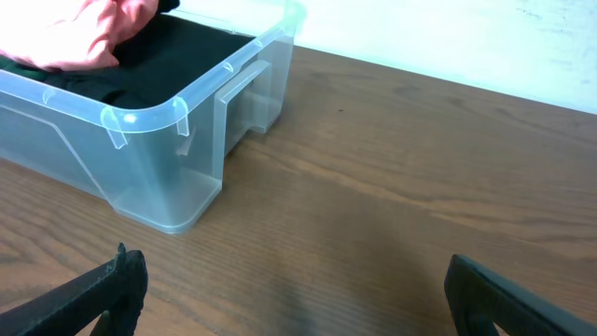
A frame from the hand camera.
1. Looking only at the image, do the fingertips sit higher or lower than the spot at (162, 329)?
Higher.
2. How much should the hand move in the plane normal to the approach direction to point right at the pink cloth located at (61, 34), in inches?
Left: 7.7 inches, up: 2.7 inches.
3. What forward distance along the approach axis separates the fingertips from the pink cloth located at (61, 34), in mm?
198 millimeters.
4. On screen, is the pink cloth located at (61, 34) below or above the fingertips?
Above.
